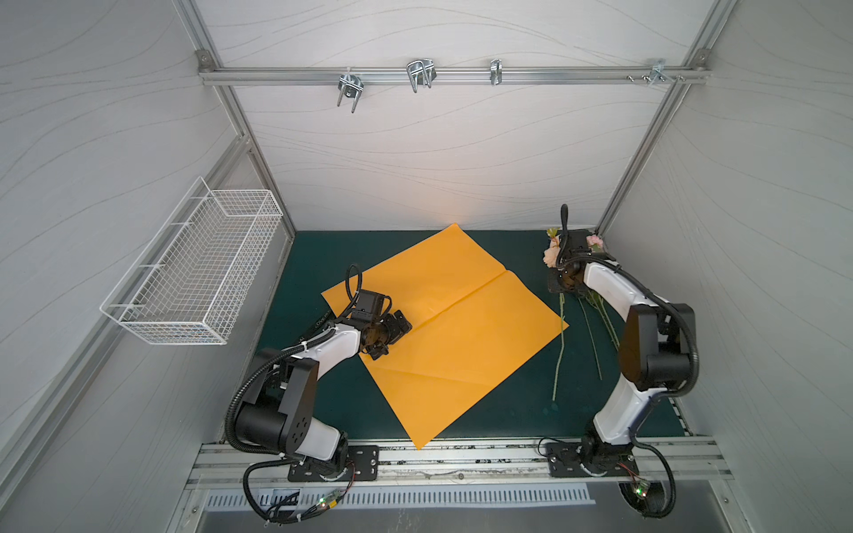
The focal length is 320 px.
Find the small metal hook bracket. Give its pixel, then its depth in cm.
(496, 76), 79.6 cm
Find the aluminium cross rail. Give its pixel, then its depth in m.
(203, 75), 0.781 m
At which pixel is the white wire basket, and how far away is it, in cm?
(193, 280), 70.0 cm
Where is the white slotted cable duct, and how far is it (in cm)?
(384, 496), 71.5 cm
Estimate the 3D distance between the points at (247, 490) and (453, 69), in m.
1.064
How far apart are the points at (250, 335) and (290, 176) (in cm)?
51.9
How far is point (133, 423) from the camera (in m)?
0.605
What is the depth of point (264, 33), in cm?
77.5
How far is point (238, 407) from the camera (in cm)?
44.8
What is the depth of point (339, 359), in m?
0.596
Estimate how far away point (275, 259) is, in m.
1.182
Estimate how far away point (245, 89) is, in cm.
87.3
